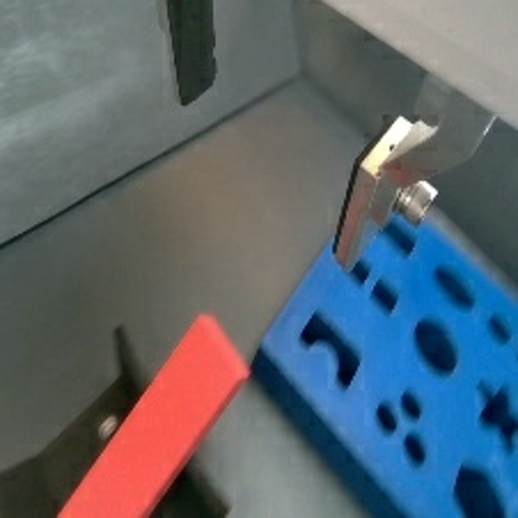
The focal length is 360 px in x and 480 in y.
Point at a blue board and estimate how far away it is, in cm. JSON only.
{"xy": [420, 381], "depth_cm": 31.3}
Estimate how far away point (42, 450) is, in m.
0.269
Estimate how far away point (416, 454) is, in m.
0.292
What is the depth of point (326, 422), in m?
0.282
